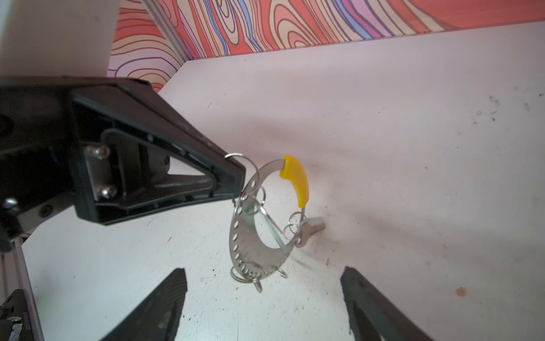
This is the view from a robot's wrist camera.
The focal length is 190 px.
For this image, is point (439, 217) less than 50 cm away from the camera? Yep.
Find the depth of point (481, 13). 31.8 cm.
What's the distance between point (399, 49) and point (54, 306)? 74.6 cm.
